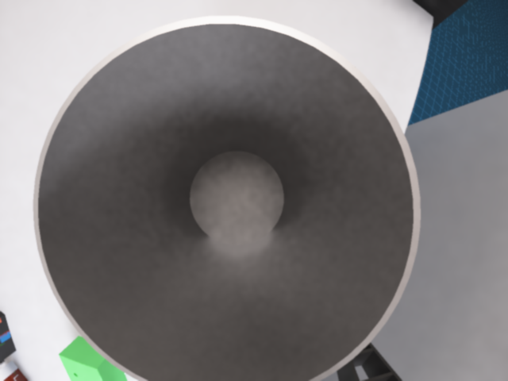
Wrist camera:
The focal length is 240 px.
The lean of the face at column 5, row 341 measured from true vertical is 0 degrees.
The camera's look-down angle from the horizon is 88 degrees.
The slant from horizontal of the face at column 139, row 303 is 88 degrees.
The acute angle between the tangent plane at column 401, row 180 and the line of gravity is 1 degree.
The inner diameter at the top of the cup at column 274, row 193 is 8 cm.
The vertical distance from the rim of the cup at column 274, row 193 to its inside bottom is 12 cm.
